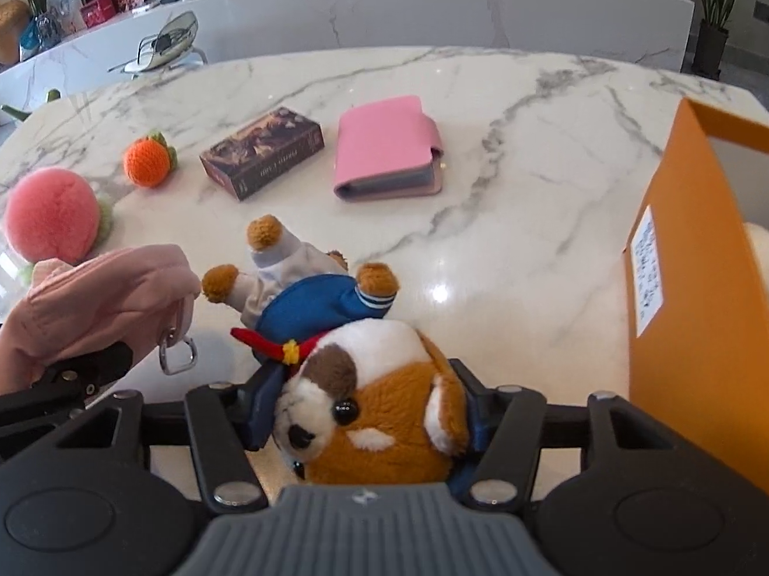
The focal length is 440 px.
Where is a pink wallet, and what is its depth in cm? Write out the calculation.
Position in the image: (389, 148)
Endpoints: (336, 152), (440, 143)
Size in pixels = sqrt((440 - 336)^2 + (152 - 143)^2) = 104 px
True size ≈ 7.7 cm
Distance = focal length * true size / size in pixels = 440 * 7.7 / 104 = 32.6 cm
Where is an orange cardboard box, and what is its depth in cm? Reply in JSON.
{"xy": [706, 366], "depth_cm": 11.7}
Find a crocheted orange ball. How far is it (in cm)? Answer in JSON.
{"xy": [148, 159], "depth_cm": 33.1}
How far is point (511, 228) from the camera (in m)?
0.274
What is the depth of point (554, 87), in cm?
39.2
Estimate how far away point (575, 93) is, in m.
0.383
